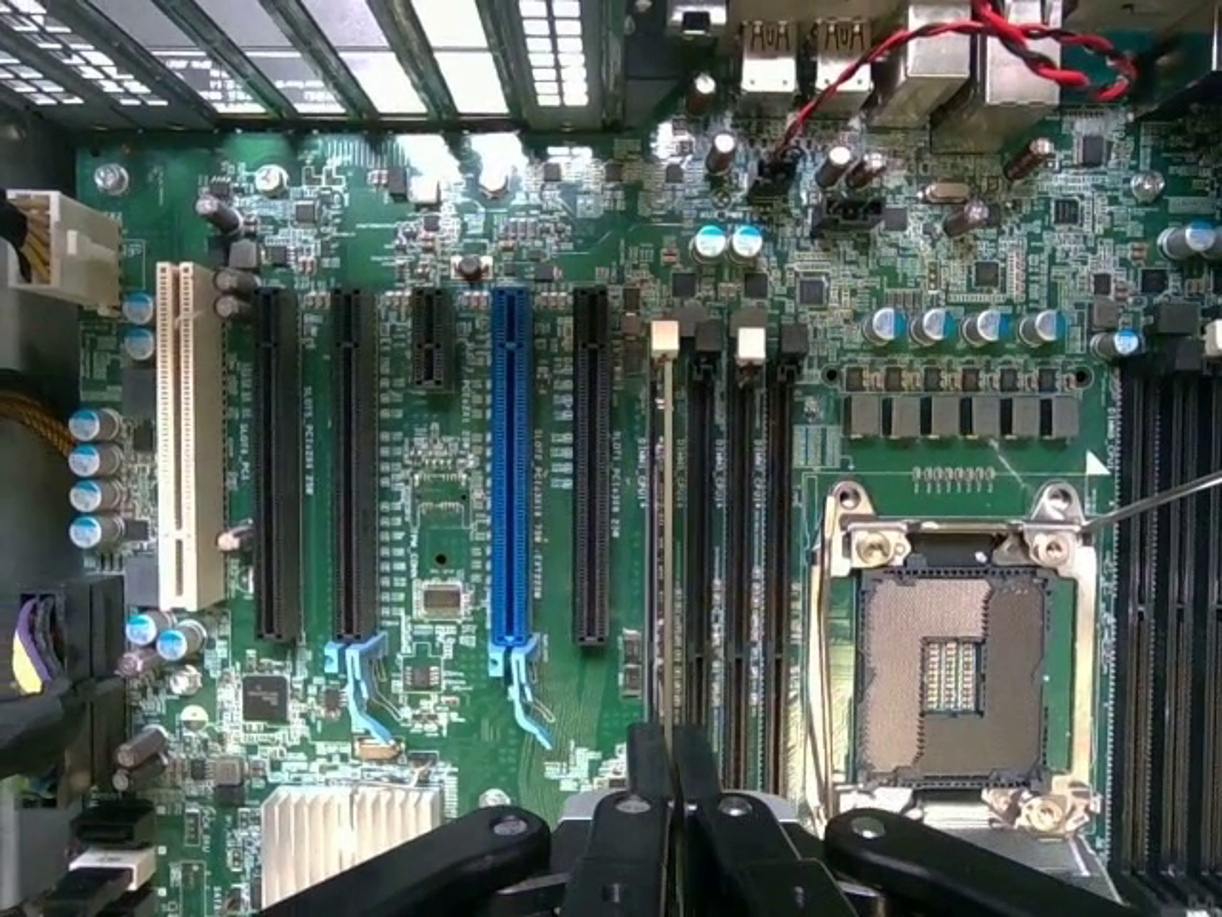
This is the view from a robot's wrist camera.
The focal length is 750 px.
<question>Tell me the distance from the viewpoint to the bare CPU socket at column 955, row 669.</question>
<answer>0.199 m</answer>
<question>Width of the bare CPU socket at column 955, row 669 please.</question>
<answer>0.049 m</answer>
